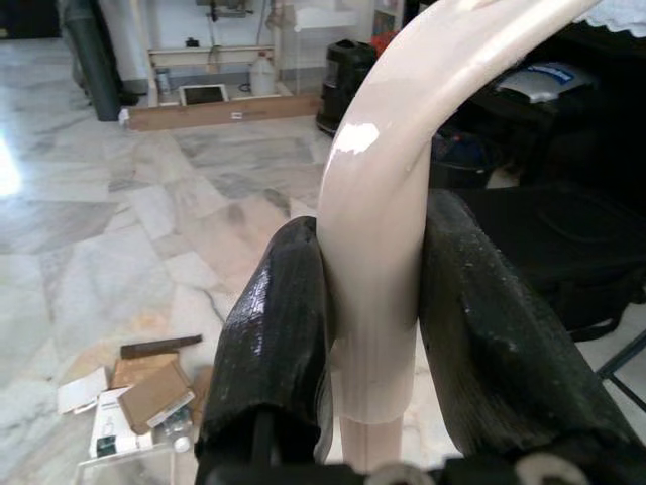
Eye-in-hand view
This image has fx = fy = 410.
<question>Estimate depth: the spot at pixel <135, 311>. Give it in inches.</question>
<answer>40.1 inches.</answer>
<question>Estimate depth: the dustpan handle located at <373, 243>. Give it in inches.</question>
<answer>2.7 inches.</answer>
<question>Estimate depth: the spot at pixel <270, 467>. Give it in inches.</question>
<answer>2.6 inches.</answer>
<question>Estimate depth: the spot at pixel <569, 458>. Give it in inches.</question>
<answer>2.6 inches.</answer>
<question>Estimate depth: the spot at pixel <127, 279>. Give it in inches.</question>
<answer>43.6 inches.</answer>
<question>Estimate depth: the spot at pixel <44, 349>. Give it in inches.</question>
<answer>36.5 inches.</answer>
